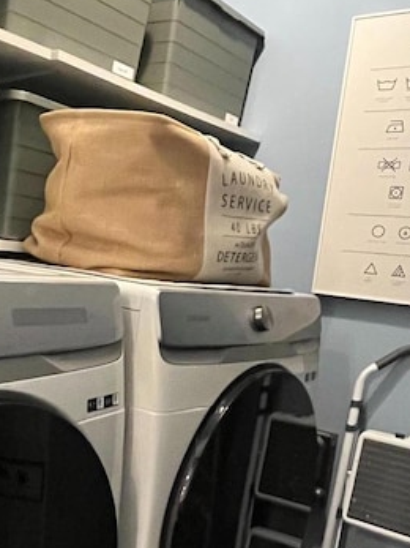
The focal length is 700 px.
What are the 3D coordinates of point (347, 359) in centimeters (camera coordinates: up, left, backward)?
(-24, -38, -194)

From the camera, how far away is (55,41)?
1479 millimetres

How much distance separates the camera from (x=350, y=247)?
6.33 feet

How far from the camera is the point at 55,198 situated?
140 centimetres

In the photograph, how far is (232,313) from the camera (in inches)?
48.6

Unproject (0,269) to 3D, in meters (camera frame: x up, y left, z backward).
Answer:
(0.01, 0.33, -1.11)

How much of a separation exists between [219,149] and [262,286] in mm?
374

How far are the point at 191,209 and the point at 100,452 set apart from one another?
550mm

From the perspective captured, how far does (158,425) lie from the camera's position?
1046 millimetres

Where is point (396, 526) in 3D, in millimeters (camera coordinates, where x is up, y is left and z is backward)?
(-619, -463, -1712)

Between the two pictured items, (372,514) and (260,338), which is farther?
(372,514)

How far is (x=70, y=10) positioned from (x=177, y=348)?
2.66 ft

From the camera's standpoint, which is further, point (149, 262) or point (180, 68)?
point (180, 68)

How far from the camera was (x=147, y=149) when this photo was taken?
1.34 m

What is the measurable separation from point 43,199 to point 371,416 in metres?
1.02

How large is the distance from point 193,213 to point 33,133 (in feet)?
1.29

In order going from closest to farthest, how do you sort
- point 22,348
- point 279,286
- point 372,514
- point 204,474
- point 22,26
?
1. point 22,348
2. point 204,474
3. point 22,26
4. point 372,514
5. point 279,286

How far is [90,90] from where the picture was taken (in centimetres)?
168

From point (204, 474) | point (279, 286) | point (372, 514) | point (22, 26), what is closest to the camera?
point (204, 474)

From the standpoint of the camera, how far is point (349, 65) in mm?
1972

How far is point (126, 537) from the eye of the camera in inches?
40.5

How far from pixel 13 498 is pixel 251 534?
2.20ft

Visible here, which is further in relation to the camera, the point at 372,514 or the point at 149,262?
the point at 372,514
